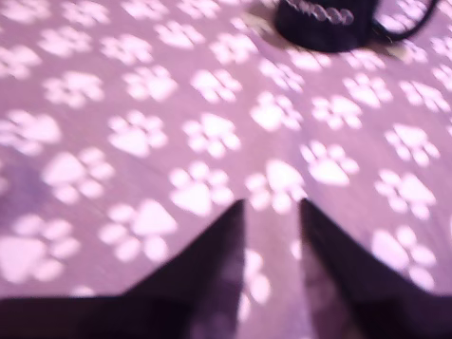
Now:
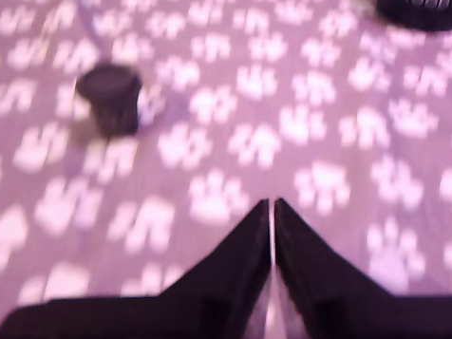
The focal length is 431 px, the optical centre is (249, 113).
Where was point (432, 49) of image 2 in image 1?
[339, 74]
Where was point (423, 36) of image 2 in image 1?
[326, 59]
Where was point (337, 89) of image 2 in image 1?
[241, 134]
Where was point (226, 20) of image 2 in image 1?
[95, 49]
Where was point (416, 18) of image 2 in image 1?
[317, 39]
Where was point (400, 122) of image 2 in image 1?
[317, 170]
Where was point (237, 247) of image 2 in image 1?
on the gripper
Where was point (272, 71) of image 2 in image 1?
[156, 120]
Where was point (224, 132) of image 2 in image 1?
[95, 216]
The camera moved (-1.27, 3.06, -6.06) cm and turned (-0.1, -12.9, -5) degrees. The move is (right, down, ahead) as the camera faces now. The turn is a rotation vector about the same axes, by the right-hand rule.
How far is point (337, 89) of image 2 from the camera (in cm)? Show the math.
Match in image 1: (241, 134)
Lens distortion: small
Without the rotation = (241, 134) rotated by (0.1, 12.9, 5) degrees = (337, 137)
Parallax in y = 137 − 89 = 48 px
Pixels from centre = 137 − 113 = 24 px
Depth = (focal length × move down − pixels from centre × move ahead) / parallax = (431 × 3.06 − 24 × (-6.06)) / 48 = (1318.86 − (-145.44)) / 48 = 1464.3 / 48 = 30.5 cm
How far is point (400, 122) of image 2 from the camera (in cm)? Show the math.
Match in image 1: (317, 170)
Lens distortion: small
Without the rotation = (317, 170) rotated by (0.1, 12.9, 5) degrees = (416, 183)
Parallax in y = 183 − 122 = 61 px
Pixels from centre = 183 − 113 = 70 px
Depth = (focal length × move down − pixels from centre × move ahead) / parallax = (431 × 3.06 − 70 × (-6.06)) / 61 = (1318.86 − (-424.2)) / 61 = 1743.06 / 61 = 28.6 cm
